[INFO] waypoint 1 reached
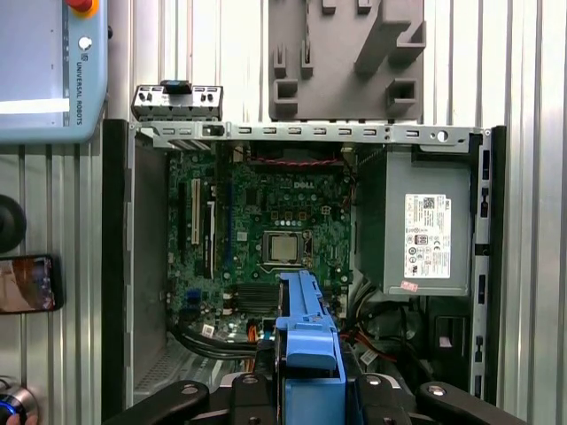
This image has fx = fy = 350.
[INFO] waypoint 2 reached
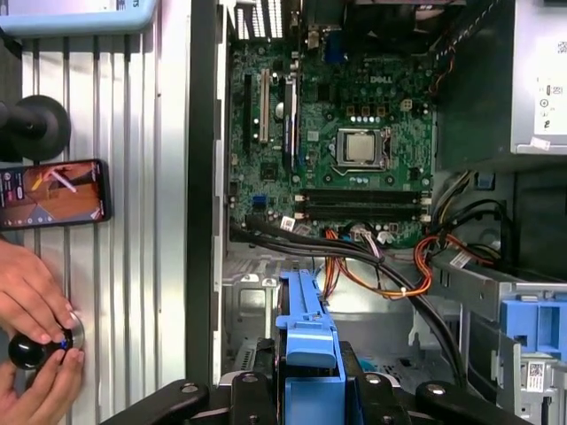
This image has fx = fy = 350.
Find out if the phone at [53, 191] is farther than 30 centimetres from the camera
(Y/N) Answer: Y
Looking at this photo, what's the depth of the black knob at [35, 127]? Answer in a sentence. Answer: The black knob at [35, 127] has a depth from the camera of 42.1 centimetres.
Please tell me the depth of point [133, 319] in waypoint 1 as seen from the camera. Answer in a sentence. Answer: Point [133, 319] in waypoint 1 is at a depth of 32.5 centimetres.
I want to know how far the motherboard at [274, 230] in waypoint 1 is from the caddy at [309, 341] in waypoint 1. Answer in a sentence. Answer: The motherboard at [274, 230] in waypoint 1 and the caddy at [309, 341] in waypoint 1 are 34.5 centimetres apart.
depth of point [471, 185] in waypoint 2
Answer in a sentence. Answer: The distance from the camera to point [471, 185] in waypoint 2 comes out to 42.9 centimetres.
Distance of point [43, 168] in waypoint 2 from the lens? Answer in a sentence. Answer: Seen from the camera, point [43, 168] in waypoint 2 lies at a depth of 43.4 centimetres.
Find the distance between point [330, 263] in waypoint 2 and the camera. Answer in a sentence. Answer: From where the picture was taken, point [330, 263] in waypoint 2 is about 37.1 centimetres away.
